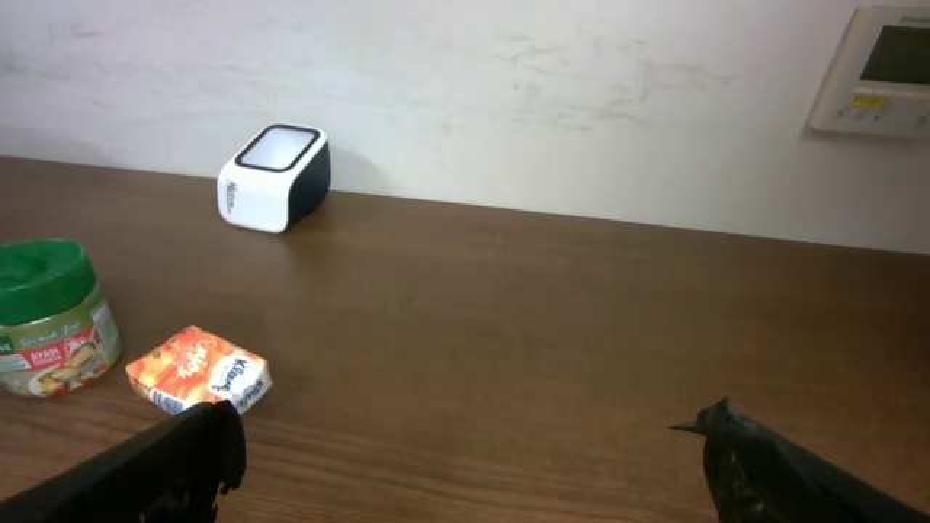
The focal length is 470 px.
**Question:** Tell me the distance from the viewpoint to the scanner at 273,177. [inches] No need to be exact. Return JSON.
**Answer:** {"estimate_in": 20}

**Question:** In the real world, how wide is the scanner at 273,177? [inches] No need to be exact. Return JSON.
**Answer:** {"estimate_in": 5}

